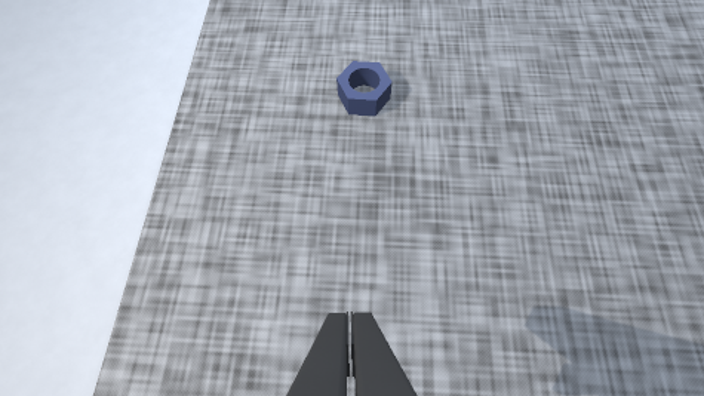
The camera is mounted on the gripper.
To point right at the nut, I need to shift 0.014m right and 0.107m up.
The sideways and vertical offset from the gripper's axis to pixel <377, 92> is 0.023m right and 0.094m up.
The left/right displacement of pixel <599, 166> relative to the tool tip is 0.192m right.
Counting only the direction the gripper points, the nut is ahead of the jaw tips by 0.208m.
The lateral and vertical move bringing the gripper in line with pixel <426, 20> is 0.074m right and 0.166m up.
